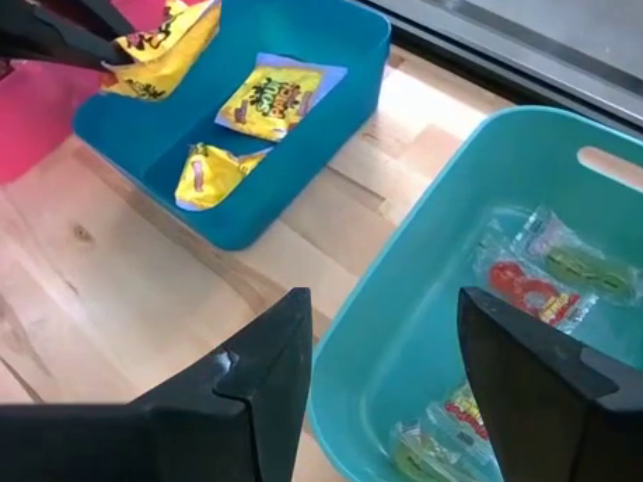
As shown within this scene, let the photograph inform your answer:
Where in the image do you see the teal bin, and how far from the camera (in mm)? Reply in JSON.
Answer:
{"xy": [636, 195], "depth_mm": 231}

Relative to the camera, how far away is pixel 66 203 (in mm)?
341

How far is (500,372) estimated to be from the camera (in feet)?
0.274

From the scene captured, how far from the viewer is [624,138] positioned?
0.216 m

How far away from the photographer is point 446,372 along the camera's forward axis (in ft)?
0.817

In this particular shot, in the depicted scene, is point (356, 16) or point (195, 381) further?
point (356, 16)

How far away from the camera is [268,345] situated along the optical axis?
74 millimetres

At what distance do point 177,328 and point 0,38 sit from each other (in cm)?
17.2

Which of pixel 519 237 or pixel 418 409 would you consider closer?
pixel 418 409

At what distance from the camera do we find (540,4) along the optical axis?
5.263 ft

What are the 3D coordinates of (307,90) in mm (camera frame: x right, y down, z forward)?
(-10, -115, 349)

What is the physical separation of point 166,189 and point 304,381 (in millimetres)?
273

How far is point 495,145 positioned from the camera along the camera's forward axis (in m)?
0.244

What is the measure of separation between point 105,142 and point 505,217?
0.864ft

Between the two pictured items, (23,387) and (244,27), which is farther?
(244,27)

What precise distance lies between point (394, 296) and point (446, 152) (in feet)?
0.449

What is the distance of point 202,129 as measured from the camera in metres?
0.355

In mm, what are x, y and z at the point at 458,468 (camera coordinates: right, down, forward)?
(68, 113, 222)
